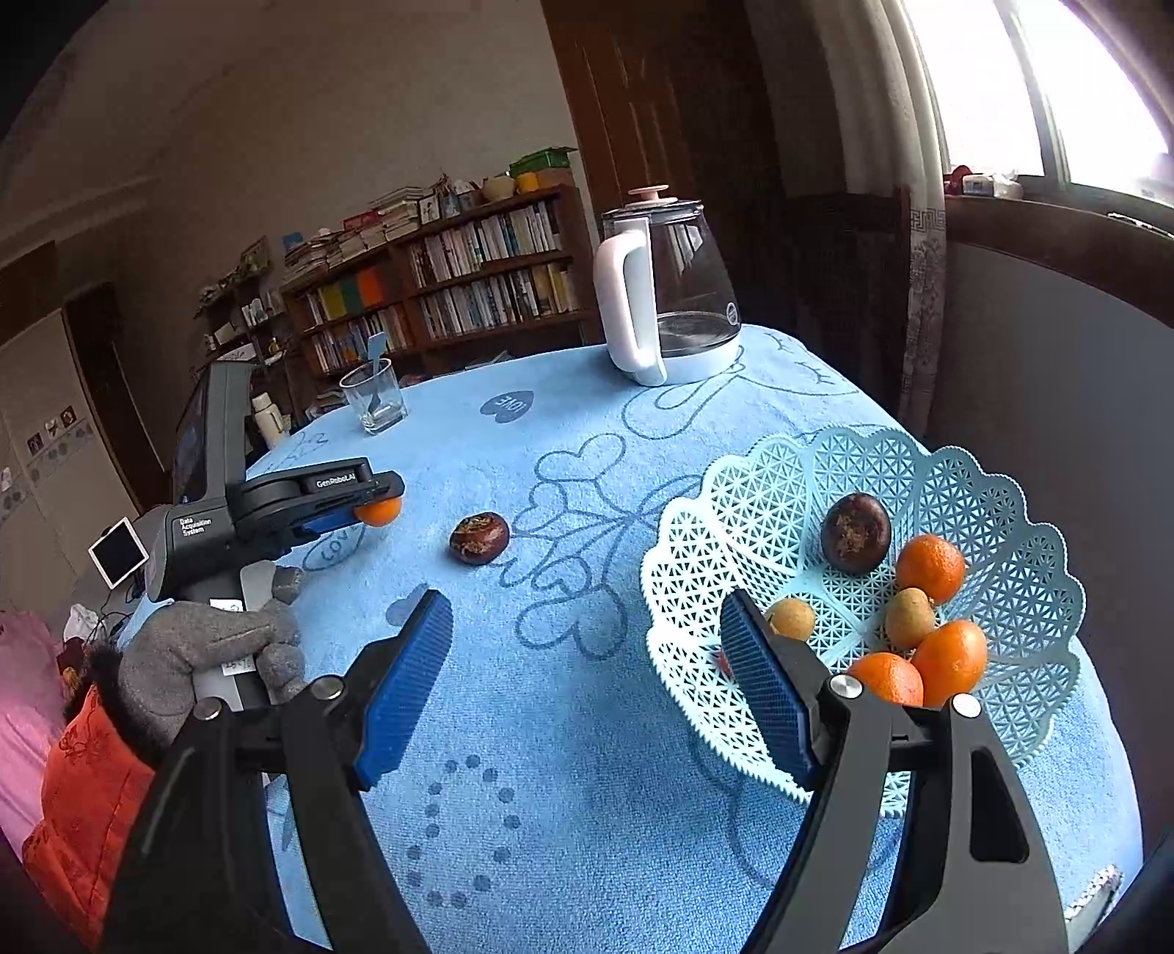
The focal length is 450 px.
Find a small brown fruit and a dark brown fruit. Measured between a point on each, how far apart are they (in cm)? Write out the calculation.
Small brown fruit: pixel (910, 621), depth ≈ 15.3 cm
Dark brown fruit: pixel (478, 538), depth ≈ 28.2 cm
Offset in the image plane ≈ 21.2 cm
Depth offset = 28.2 - 15.3 = 12.9 cm
Total distance = sqrt(offset in the image plane^2 + depth offset^2) = sqrt(21.2^2 + 12.9^2) = 24.8 cm
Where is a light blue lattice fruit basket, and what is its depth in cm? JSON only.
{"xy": [752, 525], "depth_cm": 23.3}
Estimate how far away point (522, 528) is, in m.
0.310
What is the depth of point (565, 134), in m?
1.443
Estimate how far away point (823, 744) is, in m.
0.062
